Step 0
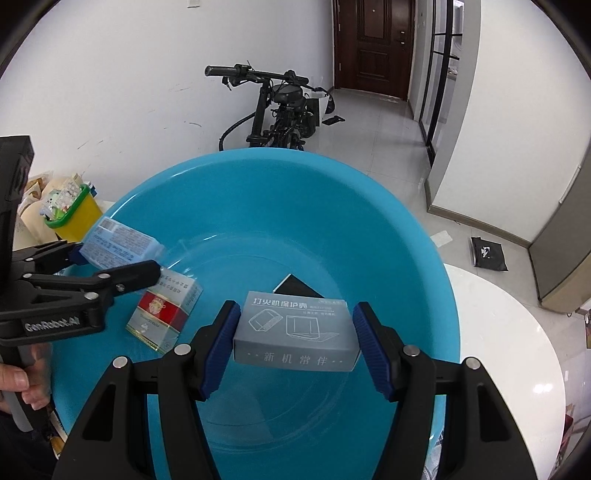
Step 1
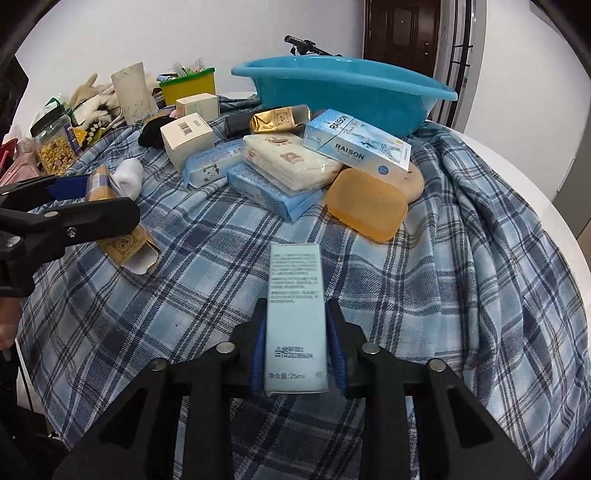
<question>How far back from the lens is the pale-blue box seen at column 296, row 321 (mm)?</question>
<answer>97</answer>
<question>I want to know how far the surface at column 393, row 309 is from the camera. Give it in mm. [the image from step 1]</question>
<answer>114</answer>
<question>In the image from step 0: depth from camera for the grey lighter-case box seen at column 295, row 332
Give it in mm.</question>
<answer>104</answer>
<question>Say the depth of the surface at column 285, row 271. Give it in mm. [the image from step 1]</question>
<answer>114</answer>
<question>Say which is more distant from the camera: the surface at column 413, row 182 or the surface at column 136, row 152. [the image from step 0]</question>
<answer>surface at column 413, row 182</answer>
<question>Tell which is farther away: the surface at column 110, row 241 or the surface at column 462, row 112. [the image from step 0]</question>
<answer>surface at column 462, row 112</answer>
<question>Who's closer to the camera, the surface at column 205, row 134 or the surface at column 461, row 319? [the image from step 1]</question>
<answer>surface at column 461, row 319</answer>
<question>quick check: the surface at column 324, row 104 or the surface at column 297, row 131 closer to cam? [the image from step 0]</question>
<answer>surface at column 297, row 131</answer>
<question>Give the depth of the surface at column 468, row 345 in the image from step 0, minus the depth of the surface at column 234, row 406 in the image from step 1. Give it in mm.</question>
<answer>82</answer>
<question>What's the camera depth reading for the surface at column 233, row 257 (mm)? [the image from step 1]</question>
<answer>154</answer>
